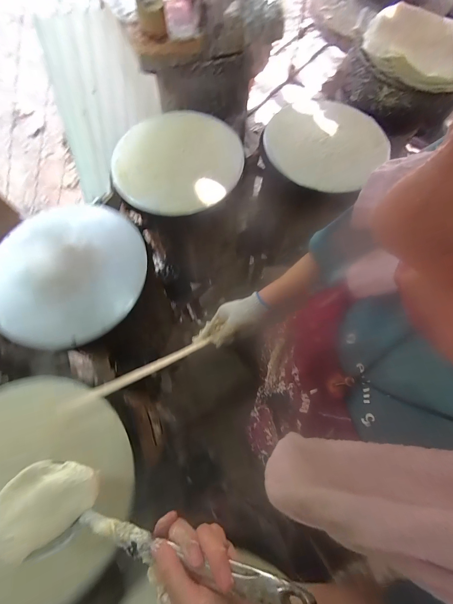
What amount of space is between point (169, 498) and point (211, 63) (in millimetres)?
1331

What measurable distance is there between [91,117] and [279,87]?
155.7 centimetres

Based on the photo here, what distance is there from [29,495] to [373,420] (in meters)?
0.382

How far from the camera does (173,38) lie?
0.829 m

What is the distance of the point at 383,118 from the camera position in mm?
982

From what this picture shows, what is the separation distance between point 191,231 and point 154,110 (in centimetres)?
78.9

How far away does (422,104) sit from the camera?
3.104ft

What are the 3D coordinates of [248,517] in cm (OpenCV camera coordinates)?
(5.3, 51.7, 65.1)

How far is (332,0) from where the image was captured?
128.9 cm

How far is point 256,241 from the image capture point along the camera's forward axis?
1219mm

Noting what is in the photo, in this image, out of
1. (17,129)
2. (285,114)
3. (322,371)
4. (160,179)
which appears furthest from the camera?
(17,129)

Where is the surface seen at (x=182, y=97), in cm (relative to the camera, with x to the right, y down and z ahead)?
(-14.7, -69.0, 91.9)

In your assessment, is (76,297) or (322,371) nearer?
(322,371)

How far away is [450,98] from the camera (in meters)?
0.928

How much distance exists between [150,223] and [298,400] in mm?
727

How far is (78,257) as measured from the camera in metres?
0.695

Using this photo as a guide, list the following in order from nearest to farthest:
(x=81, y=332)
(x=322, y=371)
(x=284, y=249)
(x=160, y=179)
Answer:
(x=322, y=371), (x=81, y=332), (x=160, y=179), (x=284, y=249)

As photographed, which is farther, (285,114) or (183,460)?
(183,460)

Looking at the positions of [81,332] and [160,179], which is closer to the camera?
[81,332]

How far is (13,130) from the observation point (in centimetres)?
204.4

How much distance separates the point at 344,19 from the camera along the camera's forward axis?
50.50 inches

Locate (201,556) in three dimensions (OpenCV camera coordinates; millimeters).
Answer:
(-22, 232, 248)

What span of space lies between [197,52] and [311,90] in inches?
69.98
